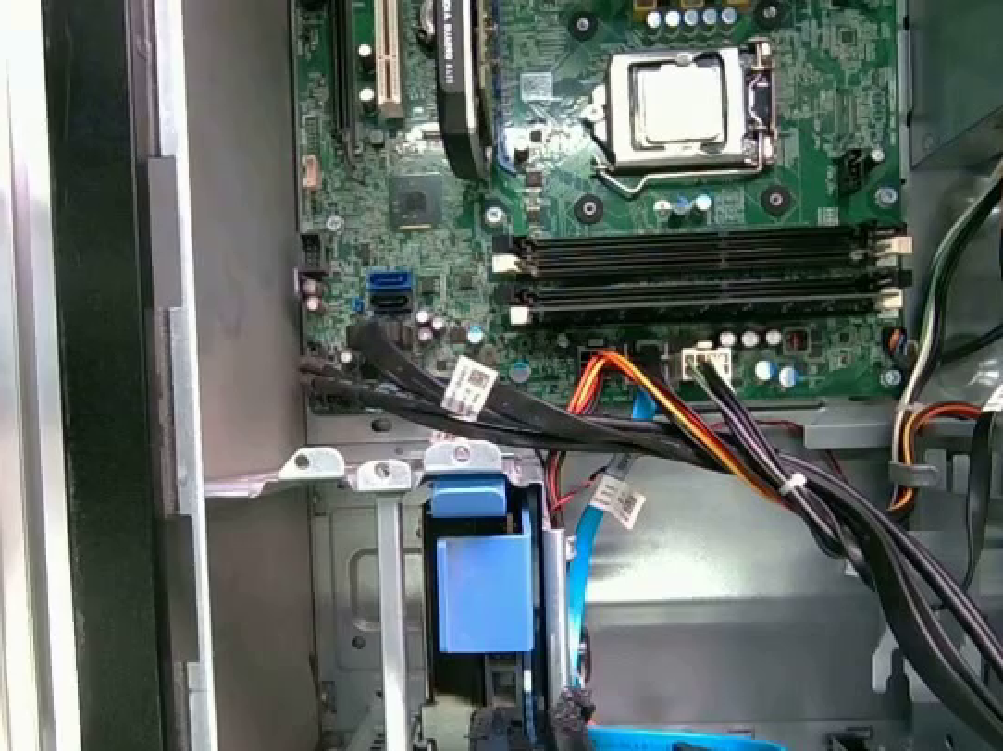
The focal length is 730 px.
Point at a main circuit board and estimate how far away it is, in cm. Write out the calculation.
Pixel: (383, 204)
Edge pixels: (300, 201), (898, 201)
Size in the image = 898 - 300 = 598 px
Real size ≈ 24.3 cm
Distance = focal length * real size / size in the image = 730 * 24.3 / 598 = 29.7 cm
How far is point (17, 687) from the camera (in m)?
0.34
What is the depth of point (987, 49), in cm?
25.1
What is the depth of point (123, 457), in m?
0.15
